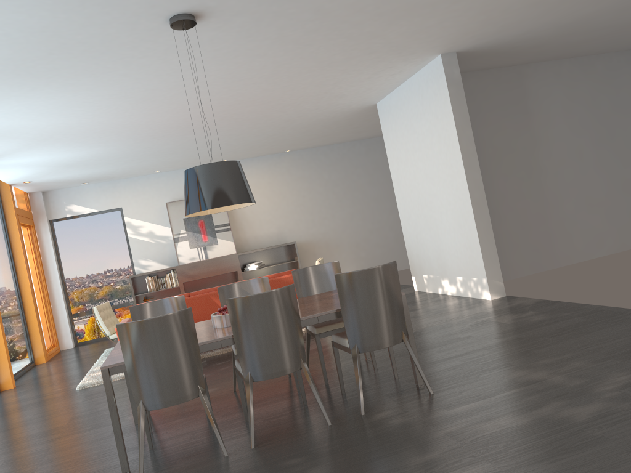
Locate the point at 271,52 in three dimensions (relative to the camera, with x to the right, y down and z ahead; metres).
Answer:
(-0.45, -1.81, 5.52)

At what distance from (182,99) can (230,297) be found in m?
2.76

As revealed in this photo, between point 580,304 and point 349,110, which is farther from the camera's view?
point 349,110

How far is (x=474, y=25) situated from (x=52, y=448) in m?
5.78

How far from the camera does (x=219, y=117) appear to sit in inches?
306

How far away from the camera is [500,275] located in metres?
6.89

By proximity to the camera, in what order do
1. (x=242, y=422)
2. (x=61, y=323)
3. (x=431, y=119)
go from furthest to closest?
1. (x=61, y=323)
2. (x=431, y=119)
3. (x=242, y=422)

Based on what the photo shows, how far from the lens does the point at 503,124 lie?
8.21 metres

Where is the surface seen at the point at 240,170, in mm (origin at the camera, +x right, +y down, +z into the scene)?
(-581, -472, 4239)

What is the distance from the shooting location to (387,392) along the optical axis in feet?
13.4

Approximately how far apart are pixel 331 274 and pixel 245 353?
180 centimetres

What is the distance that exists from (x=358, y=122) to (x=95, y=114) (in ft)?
17.3

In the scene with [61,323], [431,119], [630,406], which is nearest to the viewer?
[630,406]

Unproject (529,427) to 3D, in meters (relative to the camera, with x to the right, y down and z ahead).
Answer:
(1.17, 1.07, 2.98)

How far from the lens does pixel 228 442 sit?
3.71 metres

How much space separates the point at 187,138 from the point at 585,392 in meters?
6.99

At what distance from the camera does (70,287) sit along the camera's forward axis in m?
11.0

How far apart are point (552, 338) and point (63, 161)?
7356 millimetres

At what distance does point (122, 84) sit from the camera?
5.55 meters

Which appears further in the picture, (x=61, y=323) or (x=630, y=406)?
(x=61, y=323)

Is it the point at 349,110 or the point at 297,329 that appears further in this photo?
the point at 349,110

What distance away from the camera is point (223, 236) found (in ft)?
37.5

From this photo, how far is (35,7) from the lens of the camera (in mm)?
3682
